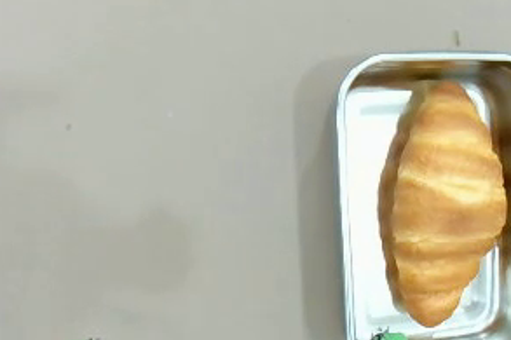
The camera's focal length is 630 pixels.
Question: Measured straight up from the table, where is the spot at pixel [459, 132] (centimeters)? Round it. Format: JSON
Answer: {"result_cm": 3}

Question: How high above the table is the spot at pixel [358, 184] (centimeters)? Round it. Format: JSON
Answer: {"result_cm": 0}

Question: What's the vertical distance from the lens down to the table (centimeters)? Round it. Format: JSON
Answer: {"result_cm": 37}

